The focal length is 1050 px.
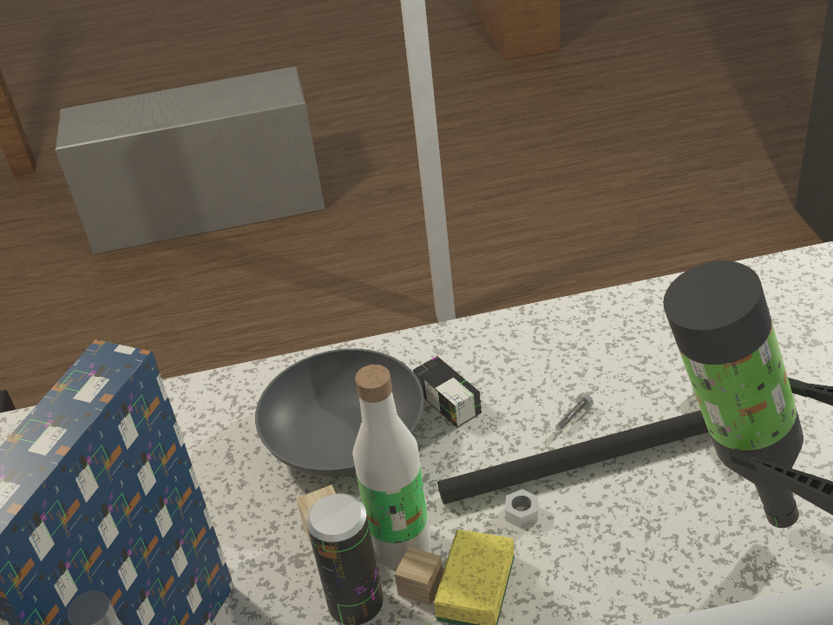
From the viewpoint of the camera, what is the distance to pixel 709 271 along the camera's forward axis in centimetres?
83.8

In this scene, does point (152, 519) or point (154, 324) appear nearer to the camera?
point (152, 519)

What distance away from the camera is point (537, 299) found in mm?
2746

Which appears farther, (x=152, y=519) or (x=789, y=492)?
(x=789, y=492)

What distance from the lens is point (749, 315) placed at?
2.597 feet

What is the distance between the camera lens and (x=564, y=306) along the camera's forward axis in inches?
51.28

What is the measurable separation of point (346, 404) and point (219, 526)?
206 mm

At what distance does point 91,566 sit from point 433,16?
142.53 inches

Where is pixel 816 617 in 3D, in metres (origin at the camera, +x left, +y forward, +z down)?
(-0.202, 0.531, 0.154)

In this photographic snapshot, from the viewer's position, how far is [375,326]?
2724 mm

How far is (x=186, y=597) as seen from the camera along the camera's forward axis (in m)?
0.943

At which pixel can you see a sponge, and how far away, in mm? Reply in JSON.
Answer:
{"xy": [475, 579], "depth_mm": 972}

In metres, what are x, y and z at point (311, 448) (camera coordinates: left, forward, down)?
(0.115, 1.154, 0.150)

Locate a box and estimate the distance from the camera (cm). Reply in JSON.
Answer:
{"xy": [449, 391], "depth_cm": 115.7}

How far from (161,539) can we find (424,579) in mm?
245

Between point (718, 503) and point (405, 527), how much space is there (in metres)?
0.318

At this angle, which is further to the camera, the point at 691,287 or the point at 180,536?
the point at 180,536

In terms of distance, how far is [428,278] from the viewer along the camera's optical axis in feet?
9.381

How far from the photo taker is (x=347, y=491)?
110.7cm
